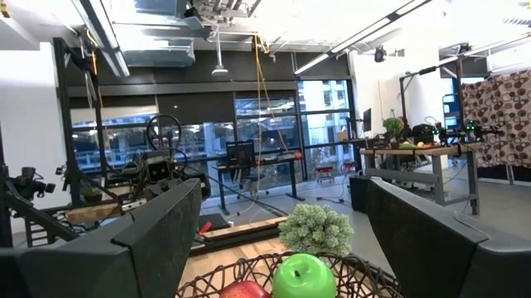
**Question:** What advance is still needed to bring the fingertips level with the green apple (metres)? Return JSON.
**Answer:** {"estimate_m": 0.150}

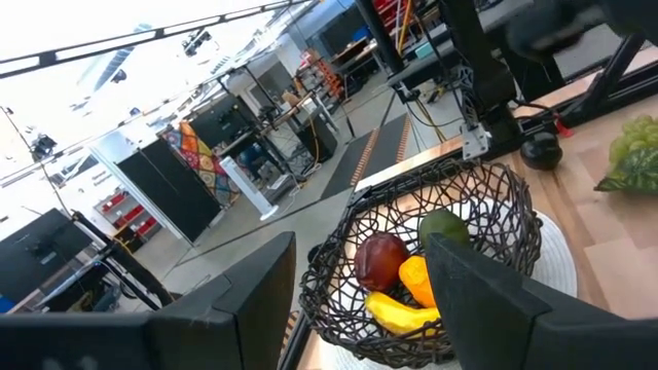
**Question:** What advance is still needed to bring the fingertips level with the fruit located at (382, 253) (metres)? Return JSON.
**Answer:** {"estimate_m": 0.320}

